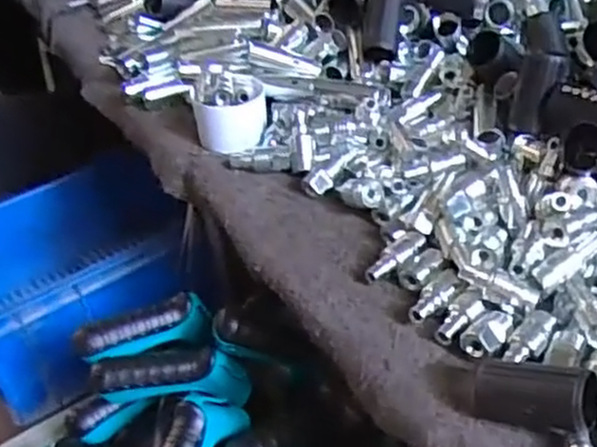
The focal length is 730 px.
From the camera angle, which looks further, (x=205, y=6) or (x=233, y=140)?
(x=205, y=6)

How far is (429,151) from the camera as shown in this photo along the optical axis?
1.868 ft

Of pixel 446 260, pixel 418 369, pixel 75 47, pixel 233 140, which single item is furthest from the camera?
pixel 75 47

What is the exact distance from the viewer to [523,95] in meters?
0.555

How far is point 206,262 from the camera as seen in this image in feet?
2.746

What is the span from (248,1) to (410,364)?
469 millimetres

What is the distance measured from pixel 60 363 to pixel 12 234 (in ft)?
0.962

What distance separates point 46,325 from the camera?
31.37 inches

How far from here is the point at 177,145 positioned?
0.674 meters

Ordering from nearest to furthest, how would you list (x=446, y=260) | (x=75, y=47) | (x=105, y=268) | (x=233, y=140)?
(x=446, y=260), (x=233, y=140), (x=105, y=268), (x=75, y=47)

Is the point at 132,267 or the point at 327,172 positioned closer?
the point at 327,172

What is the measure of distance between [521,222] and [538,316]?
73mm

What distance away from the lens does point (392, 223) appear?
545 mm

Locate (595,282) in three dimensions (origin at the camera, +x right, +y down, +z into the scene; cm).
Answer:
(19.0, 3.8, 45.3)

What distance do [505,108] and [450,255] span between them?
0.522ft

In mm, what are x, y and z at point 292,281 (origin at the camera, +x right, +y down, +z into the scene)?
(-4, 42, 528)

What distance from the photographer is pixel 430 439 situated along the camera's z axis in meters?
0.408

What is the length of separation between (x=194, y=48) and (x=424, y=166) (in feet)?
0.969

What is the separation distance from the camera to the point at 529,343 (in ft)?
1.430

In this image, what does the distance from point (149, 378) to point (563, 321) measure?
0.349m

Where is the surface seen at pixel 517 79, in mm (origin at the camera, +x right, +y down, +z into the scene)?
(173, -114, 571)

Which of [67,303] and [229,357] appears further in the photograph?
[67,303]

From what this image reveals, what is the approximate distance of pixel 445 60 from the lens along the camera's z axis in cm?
65.6
